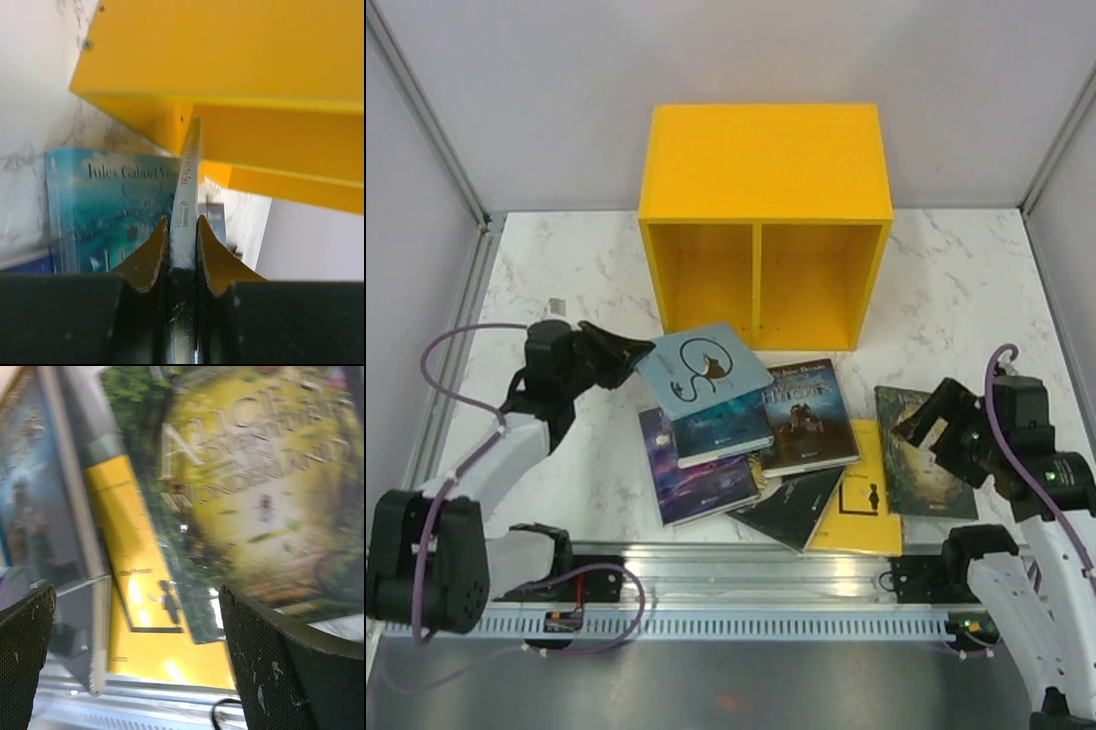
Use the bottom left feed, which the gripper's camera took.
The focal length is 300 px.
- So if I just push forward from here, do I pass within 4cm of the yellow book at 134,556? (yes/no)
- no
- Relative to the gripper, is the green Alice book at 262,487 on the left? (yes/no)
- no
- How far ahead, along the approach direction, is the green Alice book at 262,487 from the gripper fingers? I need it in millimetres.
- 73mm
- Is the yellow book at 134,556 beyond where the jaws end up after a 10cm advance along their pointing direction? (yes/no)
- no
